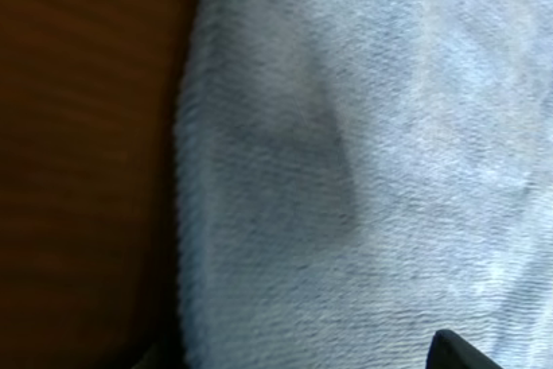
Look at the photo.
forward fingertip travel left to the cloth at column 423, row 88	0.063 meters
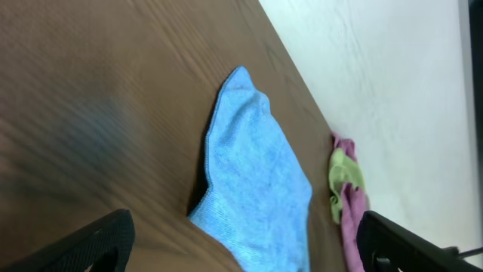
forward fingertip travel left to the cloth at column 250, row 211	0.175 meters
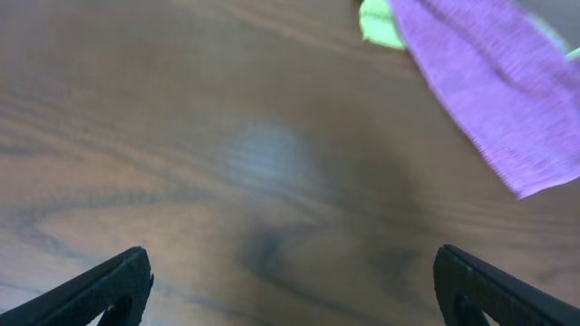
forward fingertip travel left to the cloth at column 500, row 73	0.257 meters
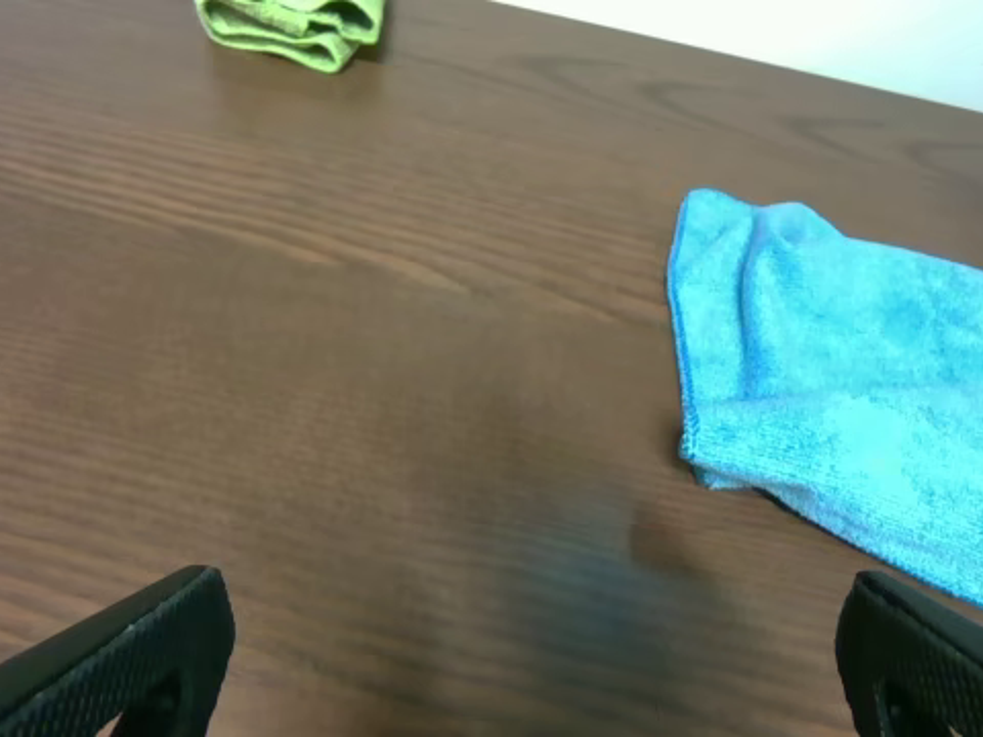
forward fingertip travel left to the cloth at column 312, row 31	0.387 meters
